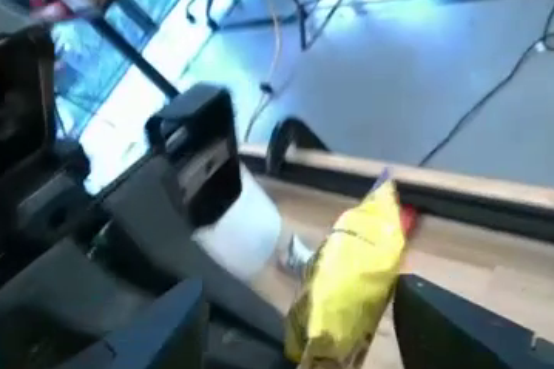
Alignment to the yellow candy packet, two components please: lateral and vertical.
=> Right 0.7 cm, up 0.2 cm.
Estimate depth: the yellow candy packet.
=> 10.5 cm.
